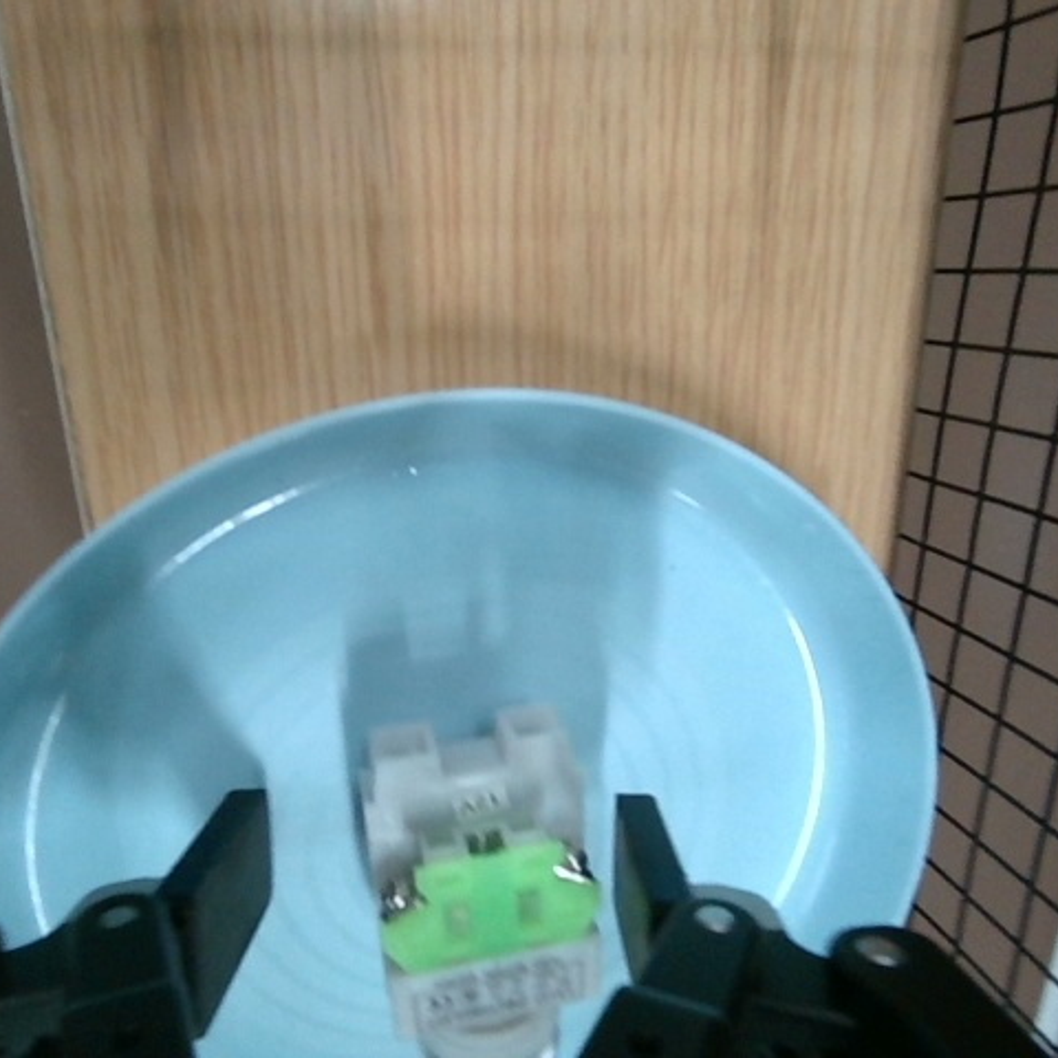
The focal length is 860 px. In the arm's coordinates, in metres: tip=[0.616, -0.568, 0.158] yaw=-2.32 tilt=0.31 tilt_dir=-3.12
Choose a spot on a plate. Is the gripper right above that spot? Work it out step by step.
Plate: pixel (774, 662)
Going straight down, the gripper lands at: (440, 861)
Offset right in the image ≈ 0.068 m
Offset up in the image ≈ 0.034 m
Image right, in the arm's axes = (cos(yaw), sin(yaw)) = (cos(-2.32), sin(-2.32)) = (-0.681, -0.732)
Image up, in the arm's axes = (-sin(yaw), cos(yaw)) = (0.732, -0.681)
Move = offset right × image right + offset up × image up = 0.068 × (-0.681, -0.732) + 0.034 × (0.732, -0.681) = (-0.021, -0.073) m
New position = tip + move = (0.616, -0.568) + (-0.021, -0.073) = (0.595, -0.641) m
Distance to move = √((-0.021)² + (-0.073)²) = 0.076 m
Lined up (within 0.02 m)? 0.076 ≥ 0.02, so no
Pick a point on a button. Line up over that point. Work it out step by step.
Button: pixel (474, 884)
Going straight down, the gripper lands at: (440, 861)
Offset right in the image ≈ 0.004 m
Offset up in the image ≈ 0.009 m (as if seen from straight overhead; perspective puts the point's pixel below the landing spot)
Image right, in the arm's axes = (cos(yaw), sin(yaw)) = (cos(-2.32), sin(-2.32)) = (-0.681, -0.732)
Image up, in the arm's axes = (-sin(yaw), cos(yaw)) = (0.732, -0.681)
Move = offset right × image right + offset up × image up = 0.004 × (-0.681, -0.732) + 0.009 × (0.732, -0.681) = (0.004, -0.009) m
New position = tip + move = (0.616, -0.568) + (0.004, -0.009) = (0.620, -0.577) m
Distance to move = √(0.004² + (-0.009)²) = 0.010 m
Already lined up (within 0.02 m)? 0.010 < 0.02, so yes
